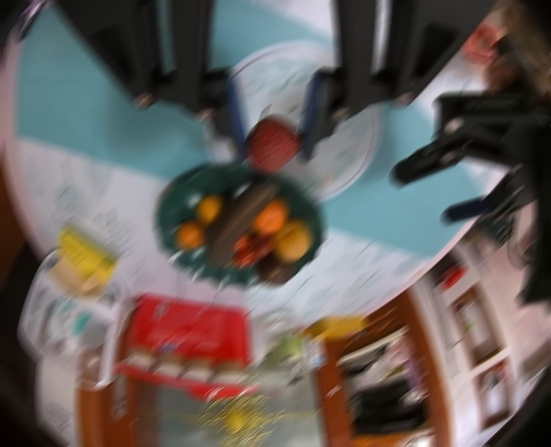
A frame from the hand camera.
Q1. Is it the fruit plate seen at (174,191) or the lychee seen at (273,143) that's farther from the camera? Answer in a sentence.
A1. From the camera's viewpoint, the farther of the fruit plate seen at (174,191) and the lychee seen at (273,143) is the fruit plate.

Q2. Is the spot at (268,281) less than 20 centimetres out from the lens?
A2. no

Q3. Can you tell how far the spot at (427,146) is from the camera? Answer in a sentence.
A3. The camera sees the spot at (427,146) at a depth of 9.8 centimetres.

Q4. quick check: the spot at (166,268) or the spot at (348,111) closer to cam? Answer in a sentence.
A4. Between the spot at (166,268) and the spot at (348,111), the one closer to the camera is the spot at (348,111).

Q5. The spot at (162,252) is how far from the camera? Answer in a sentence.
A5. Along the camera's viewing axis, the spot at (162,252) is 32.8 centimetres out.

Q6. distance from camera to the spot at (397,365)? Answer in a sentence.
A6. The distance between the lens and the spot at (397,365) is 101.2 centimetres.

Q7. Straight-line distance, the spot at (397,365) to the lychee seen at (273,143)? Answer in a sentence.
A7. Going straight from the spot at (397,365) to the lychee seen at (273,143) covers 171.6 centimetres.

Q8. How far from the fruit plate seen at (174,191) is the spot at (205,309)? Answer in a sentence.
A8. The real-world distance between the spot at (205,309) and the fruit plate seen at (174,191) is approximately 35.0 centimetres.

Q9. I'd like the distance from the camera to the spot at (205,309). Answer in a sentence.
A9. The camera sees the spot at (205,309) at a depth of 45.3 centimetres.

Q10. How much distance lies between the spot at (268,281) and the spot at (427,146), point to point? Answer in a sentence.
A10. The straight-line distance between the spot at (268,281) and the spot at (427,146) is 26.0 centimetres.

